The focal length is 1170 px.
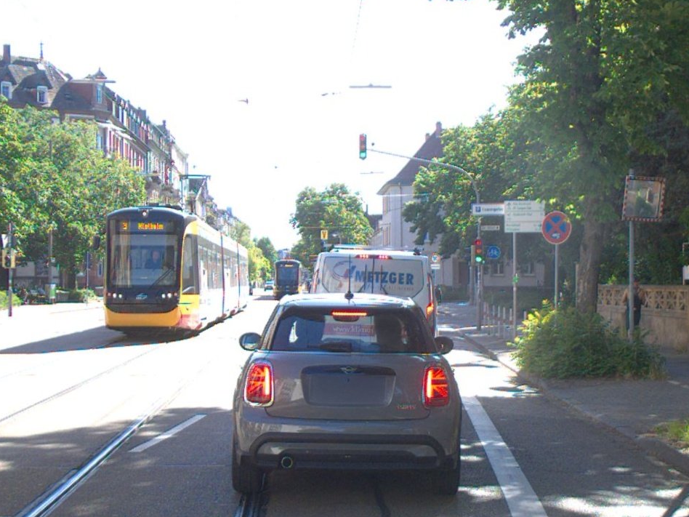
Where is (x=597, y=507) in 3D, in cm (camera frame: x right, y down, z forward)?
(184, 173, 846)

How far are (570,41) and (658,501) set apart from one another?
12.0m

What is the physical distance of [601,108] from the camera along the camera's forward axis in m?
20.9

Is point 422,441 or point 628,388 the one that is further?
point 628,388

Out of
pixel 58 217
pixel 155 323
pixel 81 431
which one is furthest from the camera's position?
pixel 58 217

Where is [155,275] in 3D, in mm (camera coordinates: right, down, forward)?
(-5077, 457, 31615)

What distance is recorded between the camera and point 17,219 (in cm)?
6265

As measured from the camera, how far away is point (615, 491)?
29.8ft

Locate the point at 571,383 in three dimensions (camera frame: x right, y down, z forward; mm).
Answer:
(3731, 1960, 19186)

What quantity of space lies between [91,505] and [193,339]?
76.5ft

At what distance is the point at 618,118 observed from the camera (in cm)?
2384

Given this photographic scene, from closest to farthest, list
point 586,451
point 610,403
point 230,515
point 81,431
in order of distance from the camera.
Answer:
point 230,515
point 586,451
point 81,431
point 610,403

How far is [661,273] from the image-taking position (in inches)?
1245

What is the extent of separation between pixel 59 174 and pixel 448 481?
218ft

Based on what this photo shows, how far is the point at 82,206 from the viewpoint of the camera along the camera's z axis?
79742 millimetres

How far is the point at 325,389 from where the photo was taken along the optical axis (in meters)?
8.35

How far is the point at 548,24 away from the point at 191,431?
10.2 m

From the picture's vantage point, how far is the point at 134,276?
3187 centimetres

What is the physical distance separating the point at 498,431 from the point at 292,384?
500 centimetres

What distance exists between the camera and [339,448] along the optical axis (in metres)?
8.11

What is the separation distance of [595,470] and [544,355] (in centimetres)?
1025

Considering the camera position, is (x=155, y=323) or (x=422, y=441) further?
(x=155, y=323)
